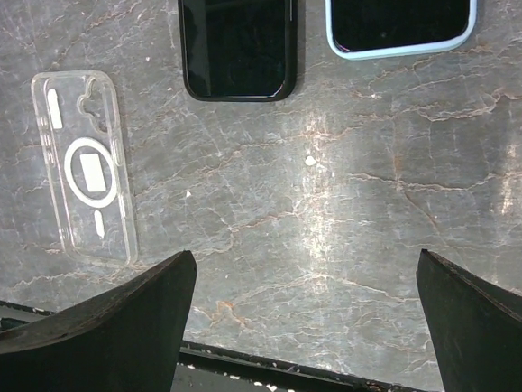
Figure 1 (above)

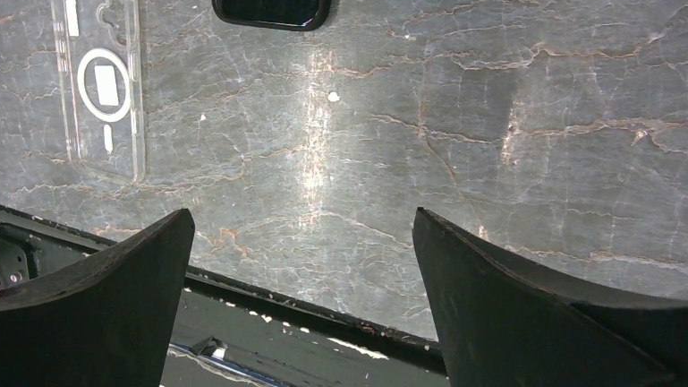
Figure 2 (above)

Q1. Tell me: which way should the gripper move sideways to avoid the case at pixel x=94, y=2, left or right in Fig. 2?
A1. right

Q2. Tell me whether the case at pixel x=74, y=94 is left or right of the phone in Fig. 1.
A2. left

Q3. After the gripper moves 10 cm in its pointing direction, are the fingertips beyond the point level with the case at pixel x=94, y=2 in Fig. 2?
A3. no

